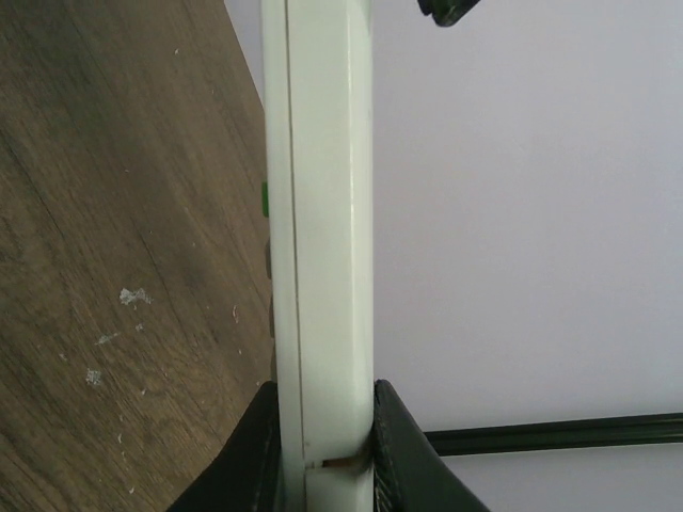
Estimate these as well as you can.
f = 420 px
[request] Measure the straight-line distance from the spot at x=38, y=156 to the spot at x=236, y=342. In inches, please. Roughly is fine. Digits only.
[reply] 7
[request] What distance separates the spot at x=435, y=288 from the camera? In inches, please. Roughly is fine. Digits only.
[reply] 22
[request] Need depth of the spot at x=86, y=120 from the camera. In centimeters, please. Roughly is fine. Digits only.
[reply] 21
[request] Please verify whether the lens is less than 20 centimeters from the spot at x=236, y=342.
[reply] No.
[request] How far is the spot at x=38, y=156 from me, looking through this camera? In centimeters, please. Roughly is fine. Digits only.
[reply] 18
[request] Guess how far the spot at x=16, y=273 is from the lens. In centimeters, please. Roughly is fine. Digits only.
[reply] 16
